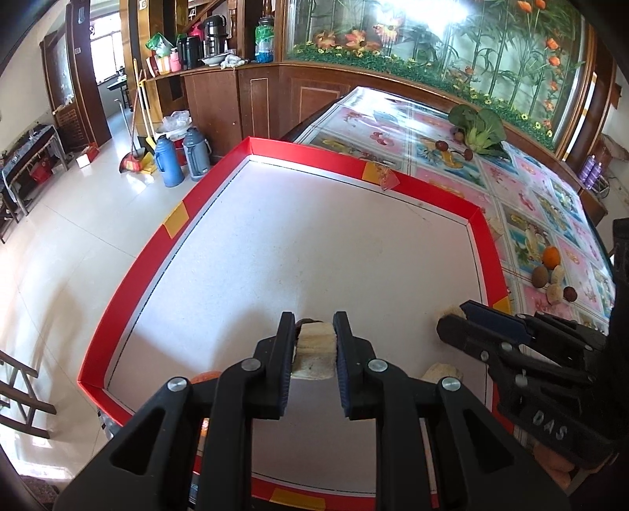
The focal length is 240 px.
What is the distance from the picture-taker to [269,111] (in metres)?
1.251

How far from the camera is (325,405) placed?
115mm

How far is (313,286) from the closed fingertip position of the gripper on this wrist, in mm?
34

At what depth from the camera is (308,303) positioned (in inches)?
6.00

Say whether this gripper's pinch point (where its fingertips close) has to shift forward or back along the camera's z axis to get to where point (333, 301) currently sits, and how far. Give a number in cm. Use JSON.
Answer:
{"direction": "forward", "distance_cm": 2.5}

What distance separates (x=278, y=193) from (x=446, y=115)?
574mm

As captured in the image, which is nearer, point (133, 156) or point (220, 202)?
point (220, 202)

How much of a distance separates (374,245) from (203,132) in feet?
5.349

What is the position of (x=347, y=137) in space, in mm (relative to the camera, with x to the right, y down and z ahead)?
(51, -175, 314)

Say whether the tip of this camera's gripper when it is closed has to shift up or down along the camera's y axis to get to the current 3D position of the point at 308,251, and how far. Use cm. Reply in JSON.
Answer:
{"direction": "up", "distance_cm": 4.1}

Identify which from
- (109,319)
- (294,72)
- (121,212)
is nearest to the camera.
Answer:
(109,319)

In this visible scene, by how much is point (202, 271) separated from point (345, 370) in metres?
0.121

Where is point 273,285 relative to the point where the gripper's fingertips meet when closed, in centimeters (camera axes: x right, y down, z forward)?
(-2.5, -1.7, 2.6)

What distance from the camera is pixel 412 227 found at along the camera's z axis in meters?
0.210

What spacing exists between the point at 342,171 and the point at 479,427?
0.762 ft

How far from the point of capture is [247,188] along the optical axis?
21.2cm

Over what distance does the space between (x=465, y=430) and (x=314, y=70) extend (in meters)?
1.434

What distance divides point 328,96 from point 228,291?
1.338 m

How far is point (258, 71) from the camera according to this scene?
1.024 metres

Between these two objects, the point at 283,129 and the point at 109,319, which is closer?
the point at 109,319

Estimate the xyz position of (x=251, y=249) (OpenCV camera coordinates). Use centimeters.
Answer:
(-4.4, -0.7, 17.2)

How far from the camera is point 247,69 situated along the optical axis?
3.259 ft

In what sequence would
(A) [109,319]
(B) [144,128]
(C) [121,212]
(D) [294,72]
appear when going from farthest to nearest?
(B) [144,128] > (C) [121,212] > (D) [294,72] > (A) [109,319]

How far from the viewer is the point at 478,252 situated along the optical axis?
0.650ft

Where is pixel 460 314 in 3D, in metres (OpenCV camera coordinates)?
(0.094, 0.035, 0.130)

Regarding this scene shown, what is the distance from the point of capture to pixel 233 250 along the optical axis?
170 mm

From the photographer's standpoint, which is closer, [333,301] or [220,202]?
[333,301]
